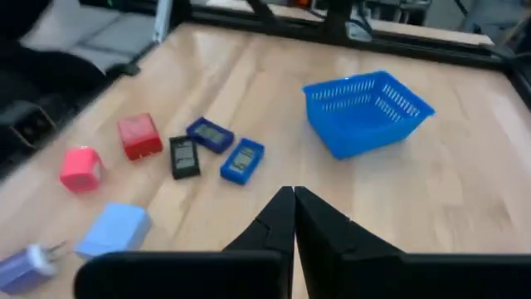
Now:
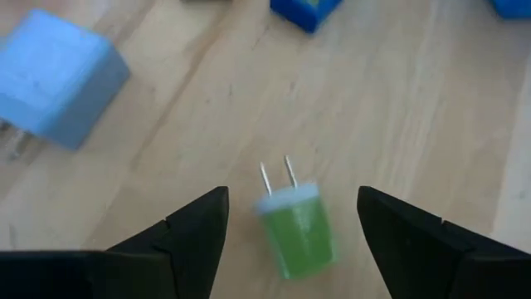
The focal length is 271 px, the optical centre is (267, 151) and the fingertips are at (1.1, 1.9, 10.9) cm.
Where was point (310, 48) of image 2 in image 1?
[244, 192]
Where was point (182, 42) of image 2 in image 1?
[177, 203]
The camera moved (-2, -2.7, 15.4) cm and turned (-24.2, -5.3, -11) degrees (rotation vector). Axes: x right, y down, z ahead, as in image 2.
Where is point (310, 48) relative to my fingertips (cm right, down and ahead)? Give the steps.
In image 1: (244, 192)
Lens distortion: small
Corrected for the turn = (244, 192) rotated by (24.2, 5.3, 11) degrees = (273, 73)
Parallax in x = 273 - 310 = -37 px
Pixels from centre = 273 - 267 = 6 px
Depth = (focal length * move right - pixels from centre * move ahead) / parallax = (271 * (-2) - 6 * 15.4) / (-37) = (-542 - 92.4) / (-37) = -634.4 / (-37) = 17.1 cm
Right of the camera = (x - centre x) * depth / focal length = (310 - 267) * 17.1 / 271 = 2.7 cm
Down from the camera = (y - centre y) * depth / focal length = (48 - 151) * 17.1 / 271 = -6.5 cm
Offset = (right, down, depth) - fingertips = (2.7, -6.5, 17.1) - (1.1, 1.9, 10.9) = (1.6, -8.4, 6.2) cm
Would closing now pinch that exact spot? no
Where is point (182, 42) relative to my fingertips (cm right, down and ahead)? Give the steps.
In image 1: (177, 203)
Lens distortion: small
Corrected for the turn = (177, 203) rotated by (24.2, 5.3, 11) degrees = (206, 72)
Parallax in y = 72 - 42 = 30 px
Pixels from centre = 72 - 151 = -79 px
Depth = (focal length * move down - pixels from centre * move ahead) / parallax = (271 * (-2.7) - (-79) * 15.4) / 30 = (-731.7 - (-1216.6)) / 30 = 484.9 / 30 = 16.2 cm
Right of the camera = (x - centre x) * depth / focal length = (182 - 267) * 16.2 / 271 = -5.1 cm
Down from the camera = (y - centre y) * depth / focal length = (42 - 151) * 16.2 / 271 = -6.5 cm
Offset = (right, down, depth) - fingertips = (-5.1, -6.5, 16.2) - (1.1, 1.9, 10.9) = (-6.2, -8.4, 5.3) cm
Would closing now pinch that exact spot? no
